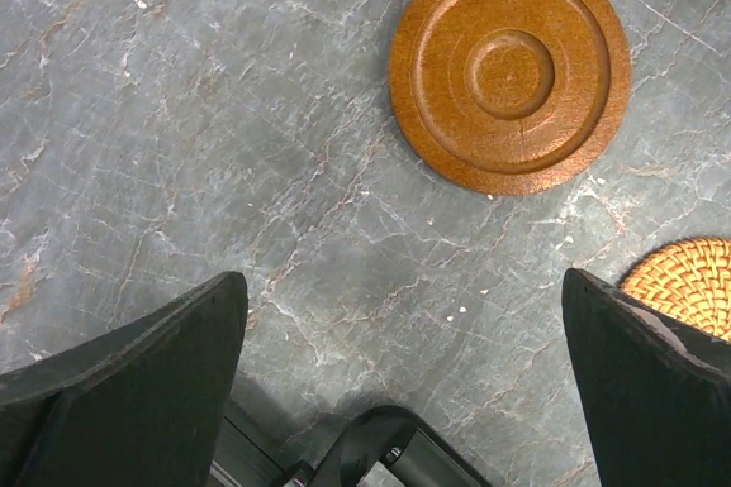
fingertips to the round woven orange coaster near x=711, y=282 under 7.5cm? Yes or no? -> no
